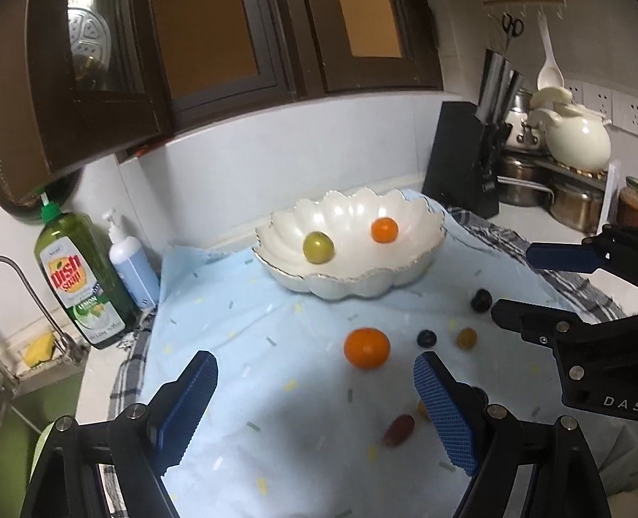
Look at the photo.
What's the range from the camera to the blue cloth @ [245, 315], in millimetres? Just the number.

370

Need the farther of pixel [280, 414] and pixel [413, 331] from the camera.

pixel [413, 331]

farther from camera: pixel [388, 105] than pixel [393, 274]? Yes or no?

Yes.

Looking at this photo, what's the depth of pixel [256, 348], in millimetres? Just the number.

314

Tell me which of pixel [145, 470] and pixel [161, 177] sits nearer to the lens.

pixel [145, 470]

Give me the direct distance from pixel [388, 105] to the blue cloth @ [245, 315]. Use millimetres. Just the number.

487

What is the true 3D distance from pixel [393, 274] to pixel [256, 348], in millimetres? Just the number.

179

